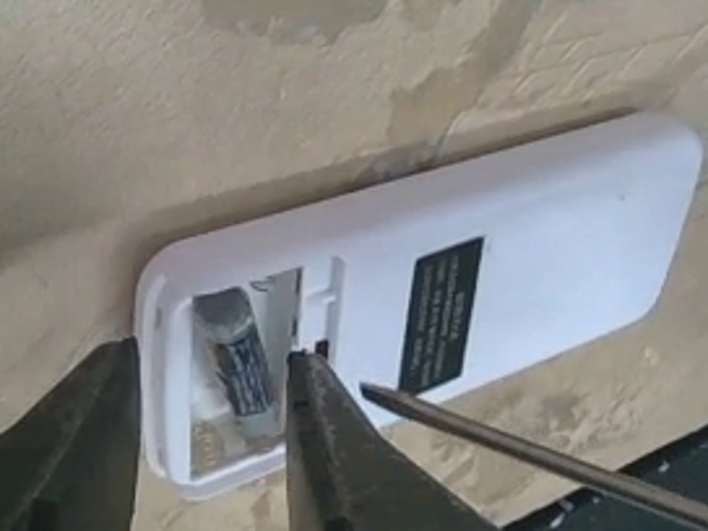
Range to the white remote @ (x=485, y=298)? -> 21.0 centimeters
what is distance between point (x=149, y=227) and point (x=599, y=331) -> 11.8 centimeters
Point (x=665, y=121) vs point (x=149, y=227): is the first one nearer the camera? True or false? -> false
